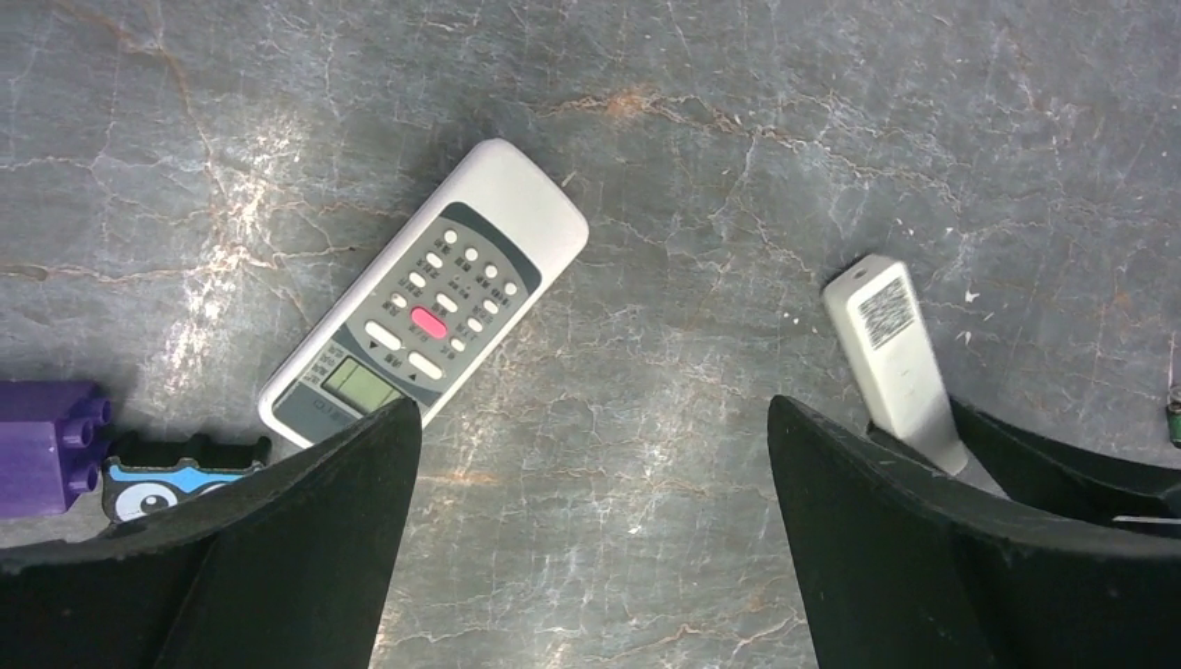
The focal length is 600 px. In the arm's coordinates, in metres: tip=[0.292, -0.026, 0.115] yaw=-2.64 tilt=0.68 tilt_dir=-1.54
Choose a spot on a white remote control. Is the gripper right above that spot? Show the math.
White remote control: pixel (449, 286)
Where the gripper would land: (514, 322)
Error right in the image ≈ -0.023 m
Error up in the image ≈ 0.016 m
Image right, in the arm's axes = (cos(yaw), sin(yaw)) = (cos(-2.64), sin(-2.64)) = (-0.877, -0.481)
Image up, in the arm's axes = (-sin(yaw), cos(yaw)) = (0.481, -0.877)
Move = error right × image right + error up × image up = -0.023 × (-0.877, -0.481) + 0.016 × (0.481, -0.877) = (0.028, -0.003) m
New position = tip + move = (0.292, -0.026) + (0.028, -0.003) = (0.320, -0.029) m
Length of the move = √(0.028² + (-0.003)²) = 0.028 m
Lined up (within 0.02 m)? 0.028 ≥ 0.02, so no
